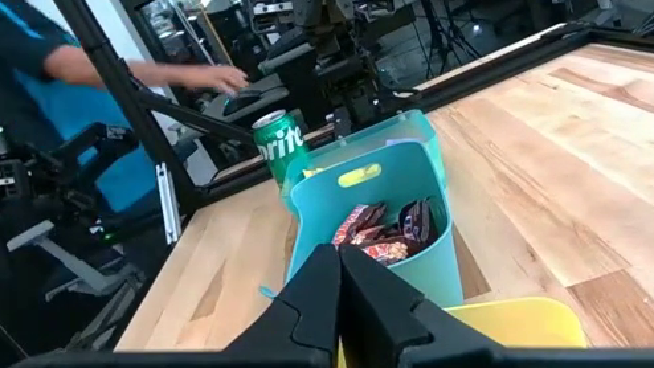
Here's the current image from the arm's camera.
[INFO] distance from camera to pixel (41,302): 217.4 centimeters
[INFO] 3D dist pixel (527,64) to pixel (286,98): 64.4 centimeters
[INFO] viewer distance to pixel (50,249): 167.0 centimeters
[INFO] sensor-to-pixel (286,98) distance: 118.8 centimeters
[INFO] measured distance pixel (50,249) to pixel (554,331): 192.1 centimeters
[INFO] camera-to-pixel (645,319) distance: 26.2 centimeters
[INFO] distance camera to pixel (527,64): 71.7 centimeters
